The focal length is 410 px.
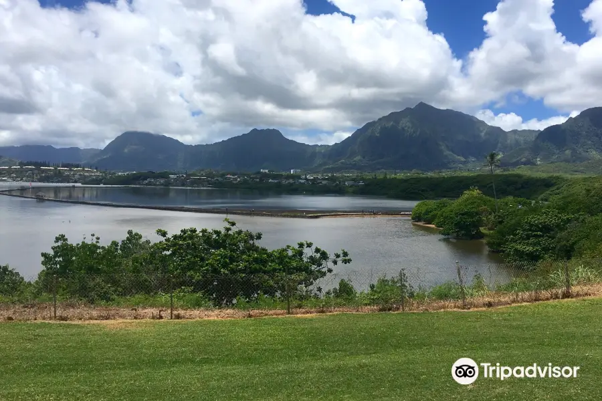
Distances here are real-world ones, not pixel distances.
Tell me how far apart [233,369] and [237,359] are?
55cm

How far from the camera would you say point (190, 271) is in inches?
743

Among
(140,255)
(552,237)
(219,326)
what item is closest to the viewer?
(219,326)

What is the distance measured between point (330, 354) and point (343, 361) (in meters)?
0.56

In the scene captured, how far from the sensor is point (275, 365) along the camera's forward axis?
25.2 feet

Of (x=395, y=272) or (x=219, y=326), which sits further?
(x=395, y=272)

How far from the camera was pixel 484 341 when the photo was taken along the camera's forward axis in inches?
343

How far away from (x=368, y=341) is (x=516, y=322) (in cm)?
410

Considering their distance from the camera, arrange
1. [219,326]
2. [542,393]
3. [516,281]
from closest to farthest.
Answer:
[542,393]
[219,326]
[516,281]

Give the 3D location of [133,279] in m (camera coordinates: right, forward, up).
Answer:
(-7.22, 17.55, -3.39)

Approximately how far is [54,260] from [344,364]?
2006cm

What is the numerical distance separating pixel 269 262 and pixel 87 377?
39.0 ft

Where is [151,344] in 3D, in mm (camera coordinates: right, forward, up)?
(-3259, 8875, -3143)

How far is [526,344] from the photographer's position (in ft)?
27.7

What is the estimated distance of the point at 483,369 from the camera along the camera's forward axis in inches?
282

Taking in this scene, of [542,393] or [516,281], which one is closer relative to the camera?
[542,393]

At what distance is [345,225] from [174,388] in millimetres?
58721

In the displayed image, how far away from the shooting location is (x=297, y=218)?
74188 mm

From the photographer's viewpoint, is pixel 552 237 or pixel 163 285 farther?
pixel 552 237

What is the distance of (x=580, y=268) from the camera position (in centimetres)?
1596

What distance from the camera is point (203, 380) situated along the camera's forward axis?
699cm

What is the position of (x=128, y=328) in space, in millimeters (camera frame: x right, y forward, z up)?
(-4344, 10266, -3230)

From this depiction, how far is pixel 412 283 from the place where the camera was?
24.4m
